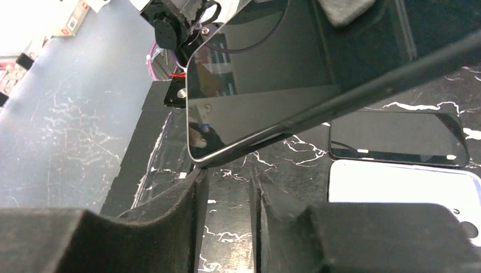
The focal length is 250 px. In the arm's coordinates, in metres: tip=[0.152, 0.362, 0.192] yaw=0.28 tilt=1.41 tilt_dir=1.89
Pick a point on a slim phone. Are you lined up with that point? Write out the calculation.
Slim phone: pixel (408, 137)
Where the gripper would land, going straight down: (227, 168)
Offset right in the image ≈ 0.182 m
Offset up in the image ≈ 0.090 m
Image right, in the arm's axes = (cos(yaw), sin(yaw)) = (cos(0.28), sin(0.28)) = (0.961, 0.276)
Image up, in the arm's axes = (-sin(yaw), cos(yaw)) = (-0.276, 0.961)
Move = offset right × image right + offset up × image up = 0.182 × (0.961, 0.276) + 0.090 × (-0.276, 0.961) = (0.150, 0.137) m
Goal = tip + move = (0.152, 0.362) + (0.150, 0.137) = (0.302, 0.499) m
Length of the move = √(0.150² + 0.137²) = 0.203 m
Lined up (within 0.02 m)? 0.203 ≥ 0.02, so no
